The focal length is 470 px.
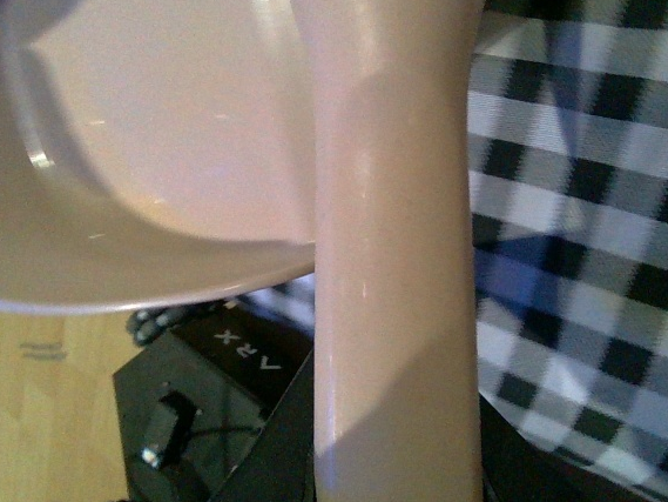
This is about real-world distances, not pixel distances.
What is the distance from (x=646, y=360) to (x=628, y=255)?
0.090 feet

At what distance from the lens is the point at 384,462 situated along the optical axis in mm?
63

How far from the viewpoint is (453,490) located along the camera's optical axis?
64 millimetres

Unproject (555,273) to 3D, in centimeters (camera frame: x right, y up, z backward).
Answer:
(6.0, -0.6, -12.7)

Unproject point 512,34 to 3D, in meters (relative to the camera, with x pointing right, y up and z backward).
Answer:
(0.048, 0.058, -0.124)

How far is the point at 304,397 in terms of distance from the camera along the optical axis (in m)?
0.08

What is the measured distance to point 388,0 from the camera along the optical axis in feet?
0.23

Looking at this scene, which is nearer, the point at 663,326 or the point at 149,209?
the point at 663,326

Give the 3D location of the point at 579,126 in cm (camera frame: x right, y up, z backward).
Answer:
(6.3, 3.2, -12.0)

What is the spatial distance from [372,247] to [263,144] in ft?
0.32

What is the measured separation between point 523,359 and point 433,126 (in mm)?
91

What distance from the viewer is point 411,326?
6.6cm

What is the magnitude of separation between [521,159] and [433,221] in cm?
7.3

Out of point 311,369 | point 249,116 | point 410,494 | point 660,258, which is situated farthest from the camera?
point 249,116

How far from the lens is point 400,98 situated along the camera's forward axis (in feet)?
0.23

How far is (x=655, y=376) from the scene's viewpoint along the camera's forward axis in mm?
120

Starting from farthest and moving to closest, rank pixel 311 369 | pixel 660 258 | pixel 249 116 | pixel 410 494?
pixel 249 116
pixel 660 258
pixel 311 369
pixel 410 494

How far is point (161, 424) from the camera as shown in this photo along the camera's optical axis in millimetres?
617

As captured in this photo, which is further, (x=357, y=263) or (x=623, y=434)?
(x=623, y=434)

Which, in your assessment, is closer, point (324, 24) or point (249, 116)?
point (324, 24)

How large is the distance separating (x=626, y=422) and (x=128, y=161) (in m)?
0.18

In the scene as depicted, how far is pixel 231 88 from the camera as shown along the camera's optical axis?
155mm

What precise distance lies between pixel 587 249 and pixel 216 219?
114mm
